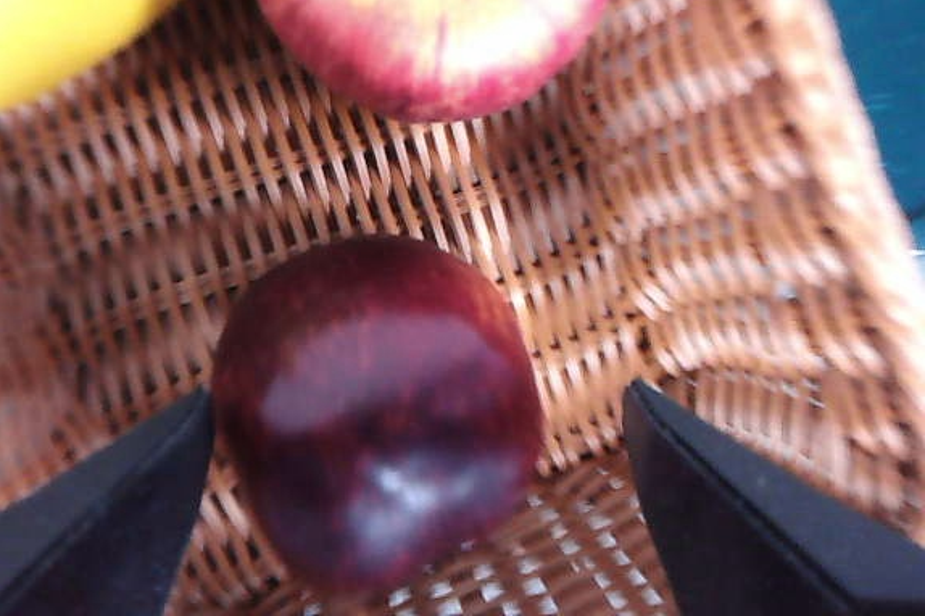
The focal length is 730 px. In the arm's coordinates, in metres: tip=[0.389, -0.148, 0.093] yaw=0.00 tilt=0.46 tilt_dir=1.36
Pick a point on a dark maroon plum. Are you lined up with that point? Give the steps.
Dark maroon plum: at (379, 432)
Spot straight below the gripper: (427, 405)
Offset right in the image ≈ -0.008 m
Offset up in the image ≈ -0.003 m
Image right, in the arm's axes = (cos(yaw), sin(yaw)) = (cos(0.00), sin(0.00)) = (1.000, 0.000)
Image up, in the arm's axes = (-sin(yaw), cos(yaw)) = (0.000, 1.000)
Move = offset right × image right + offset up × image up = -0.008 × (1.000, 0.000) + (-0.003) × (0.000, 1.000) = (-0.008, -0.003) m
Target = tip + move = (0.389, -0.148) + (-0.008, -0.003) = (0.381, -0.151) m
Distance to move = √((-0.008)² + (-0.003)²) = 0.009 m
Lined up (within 0.02 m)? 0.009 < 0.02, so yes
